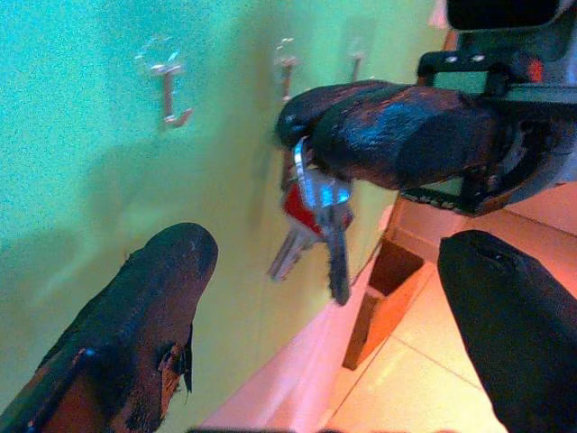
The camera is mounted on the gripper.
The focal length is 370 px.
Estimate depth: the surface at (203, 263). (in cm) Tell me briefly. The depth of the surface at (203, 263) is 9.3 centimeters.
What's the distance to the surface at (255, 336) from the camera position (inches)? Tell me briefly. From the viewpoint of this photo, the surface at (255, 336) is 13.4 inches away.
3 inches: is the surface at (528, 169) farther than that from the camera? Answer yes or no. yes
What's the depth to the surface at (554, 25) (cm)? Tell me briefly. From where the picture was taken, the surface at (554, 25) is about 13.4 centimeters away.
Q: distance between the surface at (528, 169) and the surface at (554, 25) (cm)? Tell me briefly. The surface at (554, 25) lies at a distance from the surface at (528, 169) of about 5.2 centimeters.
